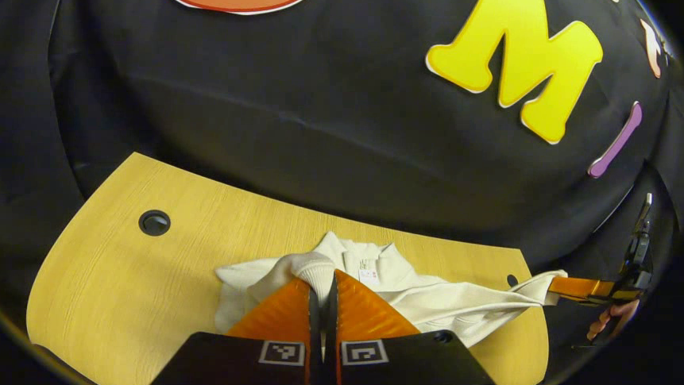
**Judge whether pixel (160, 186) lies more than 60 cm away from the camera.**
No.

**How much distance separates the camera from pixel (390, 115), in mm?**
The camera is 347 mm from pixel (390, 115).

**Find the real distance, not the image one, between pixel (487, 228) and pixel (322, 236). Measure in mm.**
Looks like 412 mm.

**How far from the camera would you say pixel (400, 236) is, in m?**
Roughly 0.580 m from the viewpoint.

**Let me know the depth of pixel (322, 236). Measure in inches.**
Pixel (322, 236) sits about 19.5 in away.

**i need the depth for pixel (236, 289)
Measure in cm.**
About 34.2 cm.

